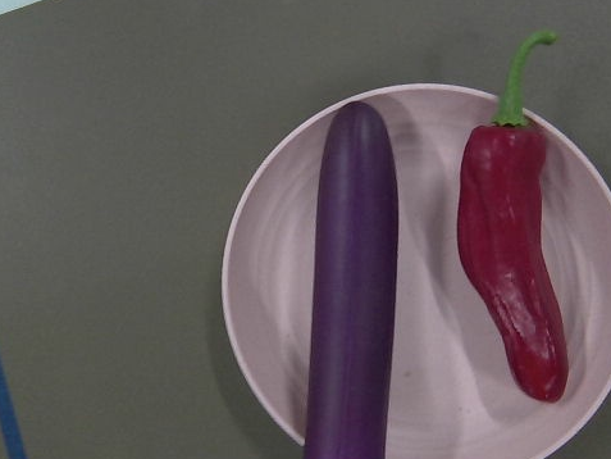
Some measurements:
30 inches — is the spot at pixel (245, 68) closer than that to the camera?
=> yes
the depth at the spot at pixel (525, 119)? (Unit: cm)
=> 28.6 centimetres
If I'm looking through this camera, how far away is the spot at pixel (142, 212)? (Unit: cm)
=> 32.0 centimetres
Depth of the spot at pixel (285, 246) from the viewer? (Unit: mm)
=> 309 millimetres
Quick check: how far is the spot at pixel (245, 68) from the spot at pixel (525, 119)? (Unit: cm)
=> 14.5 centimetres
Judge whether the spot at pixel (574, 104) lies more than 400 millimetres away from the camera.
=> no
